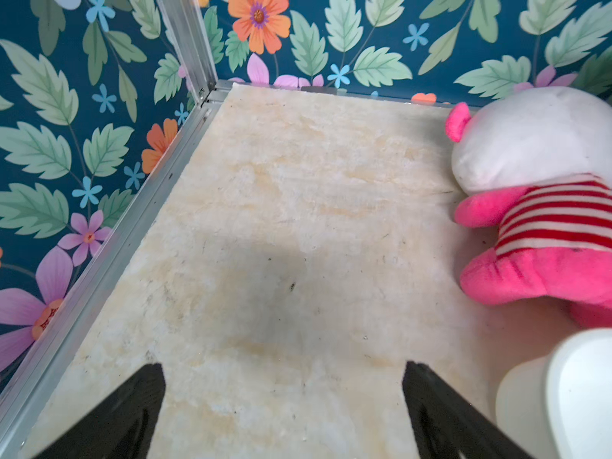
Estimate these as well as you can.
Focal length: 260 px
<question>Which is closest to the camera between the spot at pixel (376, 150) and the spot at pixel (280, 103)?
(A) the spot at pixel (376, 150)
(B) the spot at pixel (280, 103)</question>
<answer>(A) the spot at pixel (376, 150)</answer>
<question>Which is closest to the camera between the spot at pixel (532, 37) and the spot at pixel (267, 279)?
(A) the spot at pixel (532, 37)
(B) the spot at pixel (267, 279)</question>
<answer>(B) the spot at pixel (267, 279)</answer>
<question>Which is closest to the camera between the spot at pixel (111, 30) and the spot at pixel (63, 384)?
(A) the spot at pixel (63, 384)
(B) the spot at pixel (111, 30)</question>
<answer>(A) the spot at pixel (63, 384)</answer>
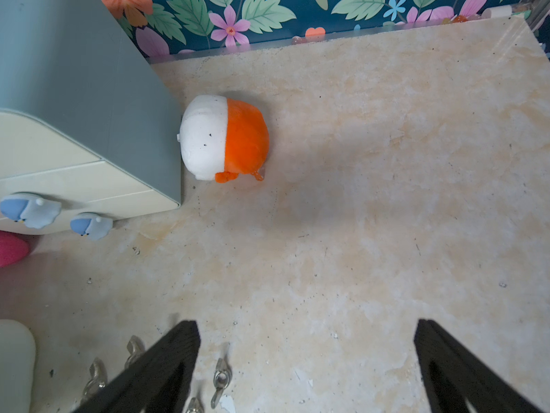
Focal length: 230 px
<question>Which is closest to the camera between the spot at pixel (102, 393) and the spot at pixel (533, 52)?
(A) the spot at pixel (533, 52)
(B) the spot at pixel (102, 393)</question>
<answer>(B) the spot at pixel (102, 393)</answer>
